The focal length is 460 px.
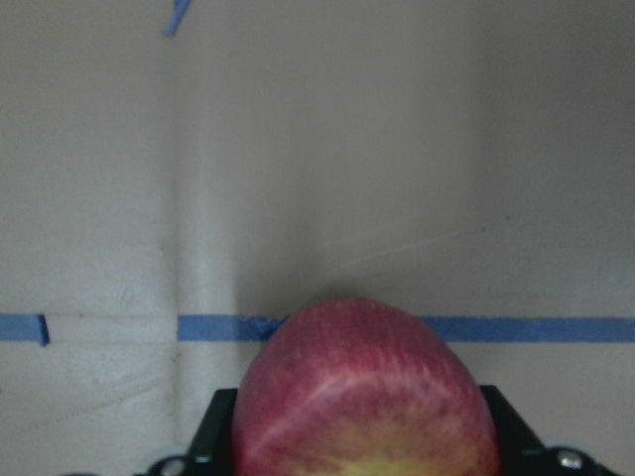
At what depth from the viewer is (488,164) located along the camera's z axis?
0.543 feet

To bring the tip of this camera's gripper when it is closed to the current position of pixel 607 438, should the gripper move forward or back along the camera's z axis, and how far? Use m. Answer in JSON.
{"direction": "forward", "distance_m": 0.024}

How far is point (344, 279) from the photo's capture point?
169mm

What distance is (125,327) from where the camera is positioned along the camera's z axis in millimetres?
167

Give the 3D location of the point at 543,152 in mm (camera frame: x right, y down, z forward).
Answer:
(80, -31, 166)

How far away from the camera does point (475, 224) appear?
0.553 feet

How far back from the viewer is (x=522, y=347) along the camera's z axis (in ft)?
0.579

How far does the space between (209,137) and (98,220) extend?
0.160 ft

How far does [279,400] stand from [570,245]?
0.396 feet

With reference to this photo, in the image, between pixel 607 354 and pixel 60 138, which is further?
pixel 607 354

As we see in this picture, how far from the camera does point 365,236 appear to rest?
0.548ft

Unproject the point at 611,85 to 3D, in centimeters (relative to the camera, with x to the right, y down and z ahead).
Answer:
(10.4, -5.4, 16.4)

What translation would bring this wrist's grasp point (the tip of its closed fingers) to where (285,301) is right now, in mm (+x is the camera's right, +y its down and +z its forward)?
(-24, -34, 9)

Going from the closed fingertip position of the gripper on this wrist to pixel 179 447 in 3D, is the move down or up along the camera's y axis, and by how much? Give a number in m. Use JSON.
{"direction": "down", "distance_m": 0.022}

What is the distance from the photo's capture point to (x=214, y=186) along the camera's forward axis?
16.2cm

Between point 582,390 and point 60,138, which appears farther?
point 582,390

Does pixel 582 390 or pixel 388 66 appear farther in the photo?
pixel 582 390

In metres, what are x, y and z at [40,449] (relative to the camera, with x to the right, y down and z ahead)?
(-0.105, 0.080, 0.172)

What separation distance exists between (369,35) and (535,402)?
15.1cm

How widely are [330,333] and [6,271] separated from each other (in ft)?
0.385

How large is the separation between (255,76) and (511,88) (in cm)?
8.9

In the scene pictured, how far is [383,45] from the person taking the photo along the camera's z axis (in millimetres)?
158

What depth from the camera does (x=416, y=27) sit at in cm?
15.7

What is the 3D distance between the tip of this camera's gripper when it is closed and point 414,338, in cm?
3.8
